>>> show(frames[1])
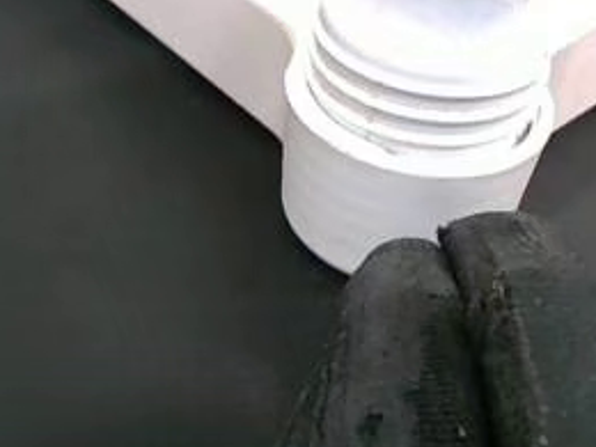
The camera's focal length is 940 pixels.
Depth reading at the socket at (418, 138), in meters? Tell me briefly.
Approximately 0.136 m.
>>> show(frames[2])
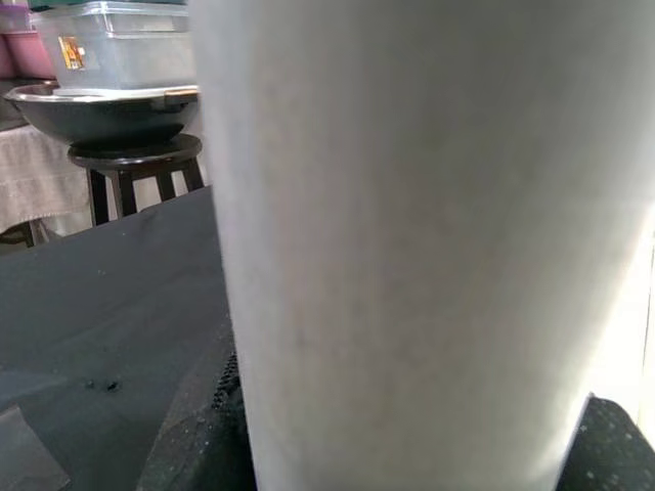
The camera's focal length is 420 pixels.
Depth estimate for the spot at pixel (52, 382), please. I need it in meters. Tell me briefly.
0.224 m, roughly.
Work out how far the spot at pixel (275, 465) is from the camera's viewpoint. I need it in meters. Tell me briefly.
The depth is 0.063 m.
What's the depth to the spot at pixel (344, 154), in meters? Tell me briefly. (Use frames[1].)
0.140 m from the camera.
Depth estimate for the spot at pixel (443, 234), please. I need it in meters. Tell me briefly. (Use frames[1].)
About 0.094 m from the camera.
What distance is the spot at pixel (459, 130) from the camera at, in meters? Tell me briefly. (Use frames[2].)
0.043 m from the camera.
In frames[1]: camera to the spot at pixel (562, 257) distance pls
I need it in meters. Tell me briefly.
Somewhere near 0.080 m.
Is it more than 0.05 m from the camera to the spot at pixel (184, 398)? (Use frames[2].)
Yes
